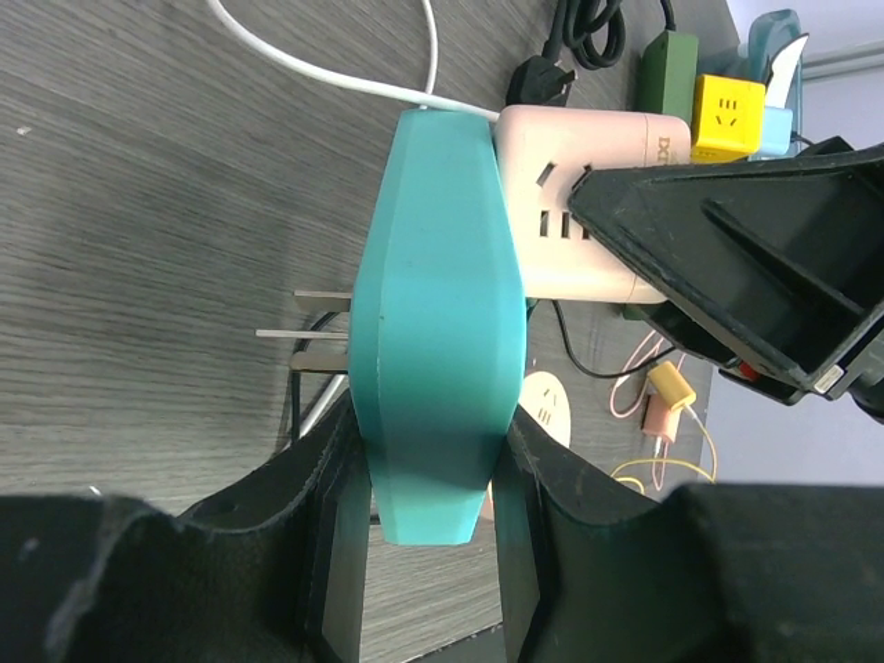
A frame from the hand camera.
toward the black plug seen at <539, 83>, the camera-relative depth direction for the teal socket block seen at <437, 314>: farther
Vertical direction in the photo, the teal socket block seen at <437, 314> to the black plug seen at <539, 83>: up.
